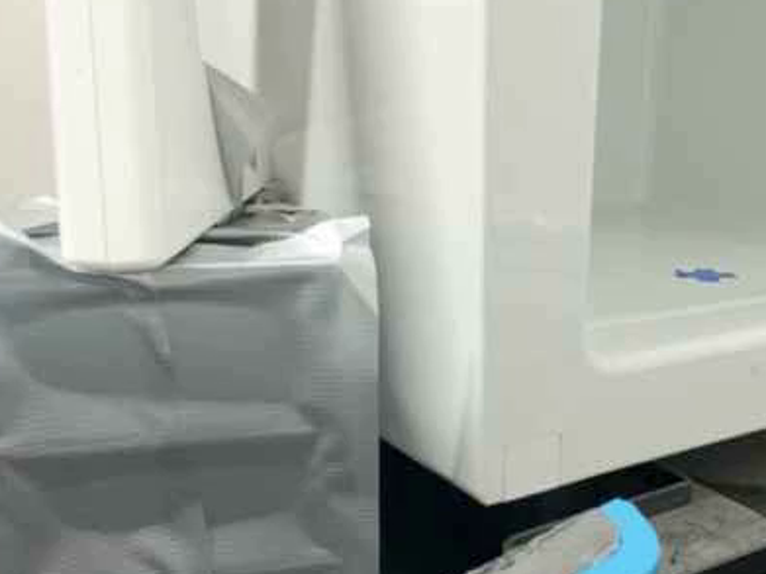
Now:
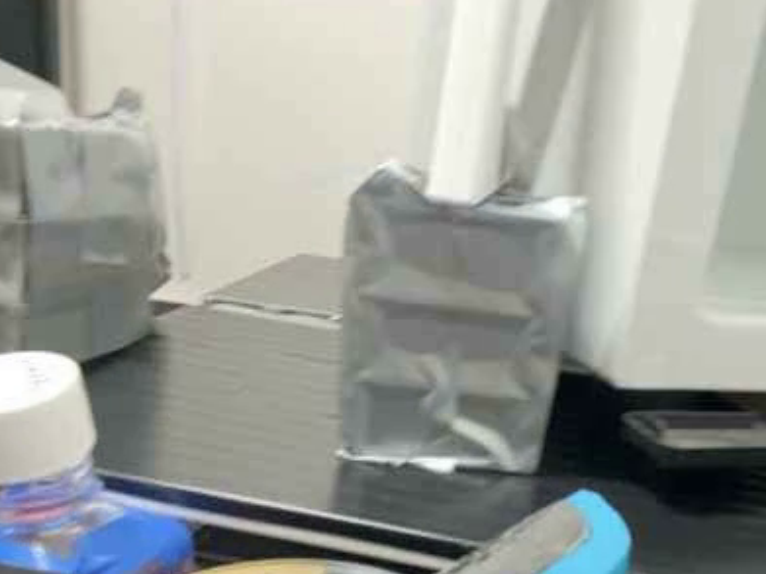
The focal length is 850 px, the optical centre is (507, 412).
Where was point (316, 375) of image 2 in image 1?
hidden
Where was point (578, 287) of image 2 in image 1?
[395, 346]
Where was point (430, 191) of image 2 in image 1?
[67, 254]
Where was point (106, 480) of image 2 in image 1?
out of view
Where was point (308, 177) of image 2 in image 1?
hidden
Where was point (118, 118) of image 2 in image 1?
out of view
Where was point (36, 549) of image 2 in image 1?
out of view
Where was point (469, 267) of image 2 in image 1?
[181, 372]
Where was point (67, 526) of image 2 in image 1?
out of view
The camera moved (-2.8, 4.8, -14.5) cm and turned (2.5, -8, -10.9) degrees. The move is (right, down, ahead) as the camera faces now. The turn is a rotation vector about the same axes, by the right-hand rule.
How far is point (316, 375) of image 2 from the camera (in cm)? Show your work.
Same point in image 1: hidden, so can't triangulate
Estimated depth: about 47.1 cm
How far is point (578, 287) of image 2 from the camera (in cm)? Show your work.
Same point in image 1: (395, 346)
Lens distortion: small
Corrected for the turn = (395, 346) rotated by (-2.5, 8, 10.9) degrees = (525, 375)
Shift in y = 375 - 287 = 88 px
Pixels from centre = 375 - 412 = -37 px
Depth = (focal length * move down - pixels from centre * move ahead) / shift = (850 * 4.8 - (-37) * (-14.5)) / 88 = (4080 - 536.5) / 88 = 3543.5 / 88 = 40.3 cm
